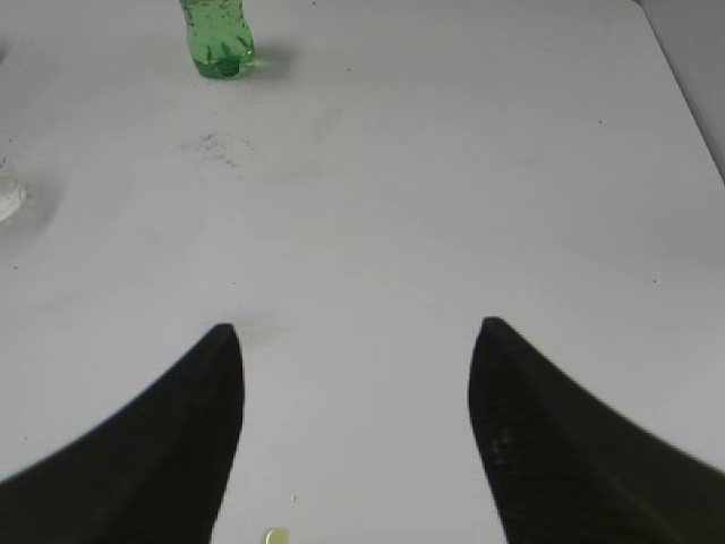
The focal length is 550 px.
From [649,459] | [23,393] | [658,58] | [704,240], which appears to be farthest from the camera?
[658,58]

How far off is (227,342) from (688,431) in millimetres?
326

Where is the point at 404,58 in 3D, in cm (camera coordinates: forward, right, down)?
(55.9, 4.0, -19.4)

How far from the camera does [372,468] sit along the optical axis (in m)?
0.318

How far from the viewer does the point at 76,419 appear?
1.095 feet

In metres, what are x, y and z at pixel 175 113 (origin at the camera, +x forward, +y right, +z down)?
(0.506, -0.172, -0.125)

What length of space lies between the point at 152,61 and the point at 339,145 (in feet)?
0.727

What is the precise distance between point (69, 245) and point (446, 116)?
1.076ft

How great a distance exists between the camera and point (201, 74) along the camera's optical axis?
540 millimetres

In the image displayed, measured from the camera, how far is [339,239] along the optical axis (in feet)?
1.372

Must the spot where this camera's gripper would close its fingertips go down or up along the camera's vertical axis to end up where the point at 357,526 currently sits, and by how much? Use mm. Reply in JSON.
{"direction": "down", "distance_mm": 122}

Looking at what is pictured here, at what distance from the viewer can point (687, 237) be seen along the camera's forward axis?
1.376 feet

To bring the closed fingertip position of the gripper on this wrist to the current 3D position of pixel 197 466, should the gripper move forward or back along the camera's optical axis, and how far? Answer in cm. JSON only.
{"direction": "back", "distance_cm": 3.2}

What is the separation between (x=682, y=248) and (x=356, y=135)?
0.893 feet

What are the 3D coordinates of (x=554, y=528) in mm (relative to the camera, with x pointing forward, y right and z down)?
(80, 27, 39)

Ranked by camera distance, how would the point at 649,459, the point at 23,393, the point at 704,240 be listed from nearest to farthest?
the point at 649,459, the point at 23,393, the point at 704,240

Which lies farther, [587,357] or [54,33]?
[54,33]

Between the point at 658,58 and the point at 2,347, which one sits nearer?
the point at 2,347

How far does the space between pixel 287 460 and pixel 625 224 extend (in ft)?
0.987

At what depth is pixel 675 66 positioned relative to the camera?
542 millimetres

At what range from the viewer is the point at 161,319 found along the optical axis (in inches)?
14.77

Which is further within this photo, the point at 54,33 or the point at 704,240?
the point at 54,33

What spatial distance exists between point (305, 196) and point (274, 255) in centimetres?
6.2

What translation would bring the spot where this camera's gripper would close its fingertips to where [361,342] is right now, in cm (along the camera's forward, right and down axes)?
(24.5, -0.1, 3.5)

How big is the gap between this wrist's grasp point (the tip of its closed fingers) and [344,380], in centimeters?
23.6

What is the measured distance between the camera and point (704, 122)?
1.620 feet

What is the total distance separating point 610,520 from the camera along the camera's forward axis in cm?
6.3
